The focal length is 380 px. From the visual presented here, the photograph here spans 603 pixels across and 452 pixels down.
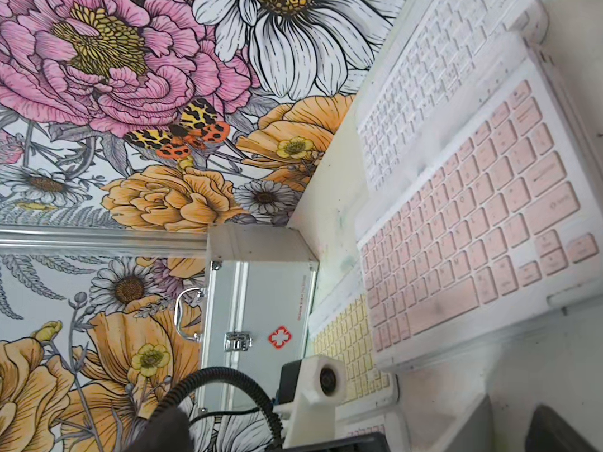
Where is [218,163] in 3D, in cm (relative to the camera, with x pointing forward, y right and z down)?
(66.6, -13.6, -10.0)

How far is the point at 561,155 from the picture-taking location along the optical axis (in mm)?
169

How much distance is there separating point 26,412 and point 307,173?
597 mm

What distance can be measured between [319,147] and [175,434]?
0.571 m

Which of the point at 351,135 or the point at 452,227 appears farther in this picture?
the point at 351,135

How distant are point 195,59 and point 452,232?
37.9cm

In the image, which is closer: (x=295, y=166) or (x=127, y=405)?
(x=295, y=166)

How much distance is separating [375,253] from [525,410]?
17.5 cm

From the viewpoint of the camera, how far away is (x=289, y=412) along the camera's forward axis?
0.290 m

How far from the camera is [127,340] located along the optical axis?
31.04 inches

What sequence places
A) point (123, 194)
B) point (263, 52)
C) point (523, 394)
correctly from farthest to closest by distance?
point (123, 194), point (263, 52), point (523, 394)

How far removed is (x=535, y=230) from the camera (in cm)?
18.1

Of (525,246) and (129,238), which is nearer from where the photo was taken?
(525,246)

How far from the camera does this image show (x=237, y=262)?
55.8cm

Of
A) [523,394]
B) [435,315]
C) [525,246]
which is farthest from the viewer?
[435,315]

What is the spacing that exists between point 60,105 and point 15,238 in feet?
1.226

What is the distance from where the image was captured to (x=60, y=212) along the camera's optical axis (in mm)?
774

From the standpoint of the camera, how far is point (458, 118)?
24.3 cm

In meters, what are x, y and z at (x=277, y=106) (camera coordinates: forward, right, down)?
(0.548, -0.031, -0.161)

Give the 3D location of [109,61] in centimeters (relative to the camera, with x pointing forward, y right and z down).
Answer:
(47.8, -22.2, -18.3)

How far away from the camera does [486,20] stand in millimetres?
248

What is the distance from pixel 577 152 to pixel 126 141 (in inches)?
23.58

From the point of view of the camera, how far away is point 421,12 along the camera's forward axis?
1.083 ft
